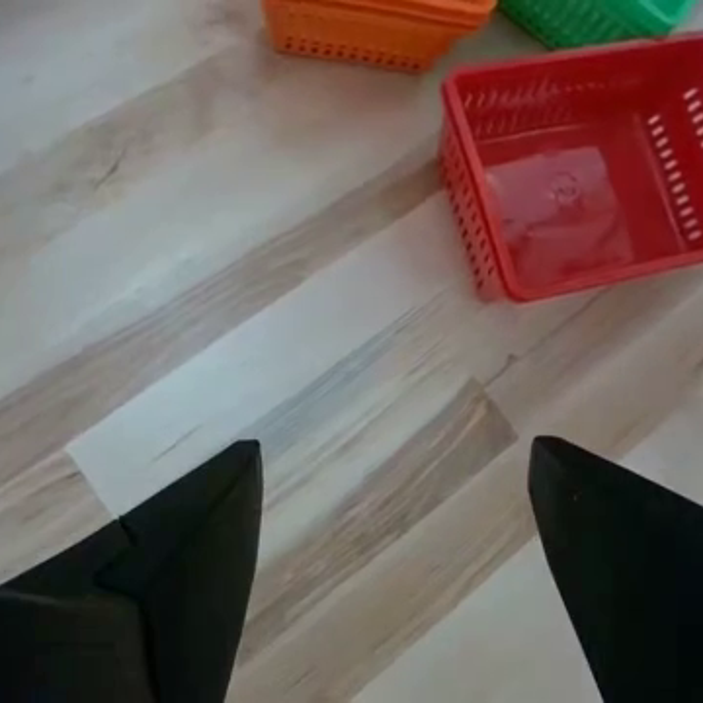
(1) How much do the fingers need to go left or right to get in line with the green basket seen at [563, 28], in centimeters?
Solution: 11.4 centimeters to the right
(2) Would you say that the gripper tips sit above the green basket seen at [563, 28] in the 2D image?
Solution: no
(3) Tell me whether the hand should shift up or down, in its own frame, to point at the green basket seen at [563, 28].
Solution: up
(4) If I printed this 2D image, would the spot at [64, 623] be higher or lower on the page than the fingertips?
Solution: lower
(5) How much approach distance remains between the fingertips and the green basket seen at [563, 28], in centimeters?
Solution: approx. 29.6 centimeters
